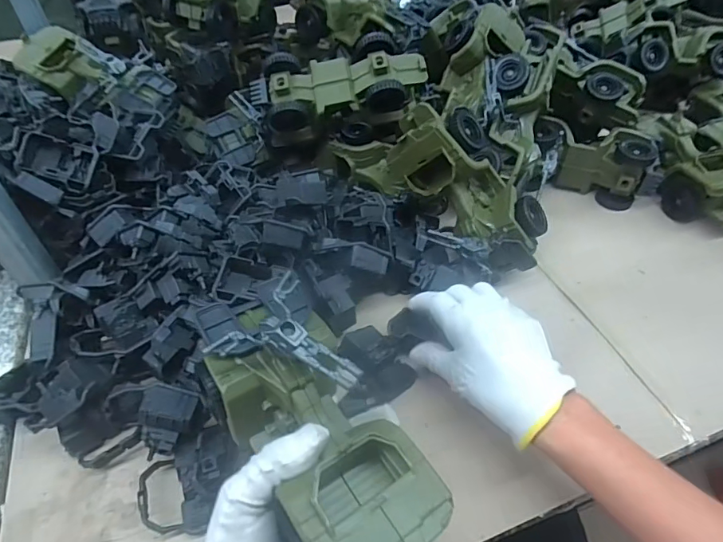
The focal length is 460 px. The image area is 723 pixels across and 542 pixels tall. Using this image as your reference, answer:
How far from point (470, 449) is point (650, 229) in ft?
1.238

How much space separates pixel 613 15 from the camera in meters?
0.829

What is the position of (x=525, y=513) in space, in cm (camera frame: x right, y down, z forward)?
(12.7, 18.7, 35.6)

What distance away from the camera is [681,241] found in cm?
55.5

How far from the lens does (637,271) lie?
525 millimetres

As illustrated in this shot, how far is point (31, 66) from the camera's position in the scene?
21.54 inches

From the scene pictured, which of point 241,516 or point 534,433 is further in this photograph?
point 534,433

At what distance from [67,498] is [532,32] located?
722 mm

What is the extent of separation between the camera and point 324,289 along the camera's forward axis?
0.425 m

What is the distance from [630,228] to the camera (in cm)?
57.2

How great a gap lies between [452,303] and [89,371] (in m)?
0.310

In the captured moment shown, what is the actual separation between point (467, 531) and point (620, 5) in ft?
2.988

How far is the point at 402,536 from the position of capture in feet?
0.751

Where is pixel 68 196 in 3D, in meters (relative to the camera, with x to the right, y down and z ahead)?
(-0.292, -0.074, 0.459)

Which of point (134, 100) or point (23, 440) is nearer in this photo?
point (23, 440)

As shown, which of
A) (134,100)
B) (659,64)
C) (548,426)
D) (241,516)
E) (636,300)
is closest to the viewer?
(241,516)

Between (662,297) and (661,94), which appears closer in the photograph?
(662,297)

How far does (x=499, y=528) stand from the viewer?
1.152 ft

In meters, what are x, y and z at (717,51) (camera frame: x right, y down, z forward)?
(0.489, -0.302, 0.636)

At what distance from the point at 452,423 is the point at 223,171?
36.1 cm

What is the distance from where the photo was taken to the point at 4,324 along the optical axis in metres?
0.484

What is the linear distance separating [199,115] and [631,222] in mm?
597

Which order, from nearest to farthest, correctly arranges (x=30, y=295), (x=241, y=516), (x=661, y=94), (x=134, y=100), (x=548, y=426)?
(x=241, y=516)
(x=548, y=426)
(x=30, y=295)
(x=134, y=100)
(x=661, y=94)
